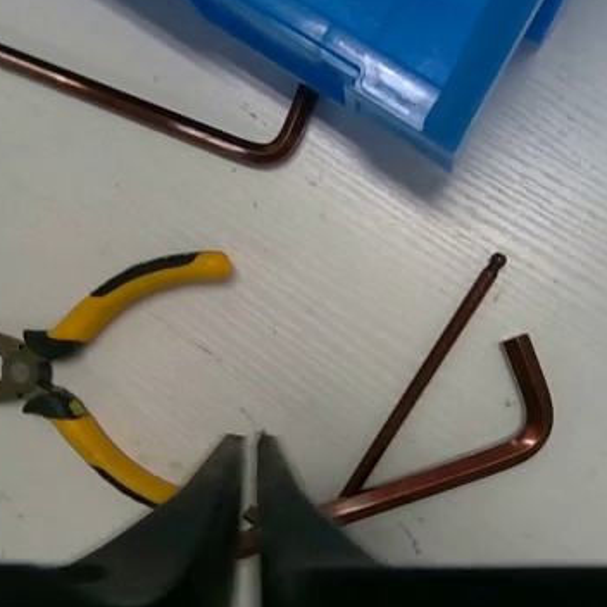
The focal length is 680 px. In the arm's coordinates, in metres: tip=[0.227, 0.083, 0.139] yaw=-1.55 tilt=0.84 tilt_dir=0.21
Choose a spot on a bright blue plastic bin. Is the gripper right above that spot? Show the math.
Bright blue plastic bin: pixel (406, 37)
Going straight down, the gripper lands at: (325, 396)
Gap right in the picture: about 0.030 m
Gap up in the picture: about 0.137 m
Picture right, in the arm's axes = (cos(yaw), sin(yaw)) = (cos(-1.55), sin(-1.55)) = (0.021, -1.000)
Picture up, in the arm's axes = (-sin(yaw), cos(yaw)) = (1.000, 0.021)
Move = gap right * picture right + gap up * picture up = 0.030 * (0.021, -1.000) + 0.137 * (1.000, 0.021) = (0.138, -0.027) m
Target = tip + move = (0.227, 0.083) + (0.138, -0.027) = (0.365, 0.056) m
Length of the move = sqrt(0.138^2 + (-0.027)^2) = 0.141 m
Lined up (within 0.02 m)? 0.141 >= 0.02, so no
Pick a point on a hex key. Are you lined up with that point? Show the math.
Hex key: pixel (261, 154)
Going straight down, the gripper lands at: (325, 396)
Gap right in the picture: about -0.026 m
Gap up in the picture: about 0.096 m
Picture right, in the arm's axes = (cos(yaw), sin(yaw)) = (cos(-1.55), sin(-1.55)) = (0.021, -1.000)
Picture up, in the arm's axes = (-sin(yaw), cos(yaw)) = (1.000, 0.021)
Move = gap right * picture right + gap up * picture up = -0.026 * (0.021, -1.000) + 0.096 * (1.000, 0.021) = (0.095, 0.028) m
Target = tip + move = (0.227, 0.083) + (0.095, 0.028) = (0.322, 0.111) m
Length of the move = sqrt(0.095^2 + 0.028^2) = 0.099 m
Lined up (within 0.02 m)? 0.099 >= 0.02, so no
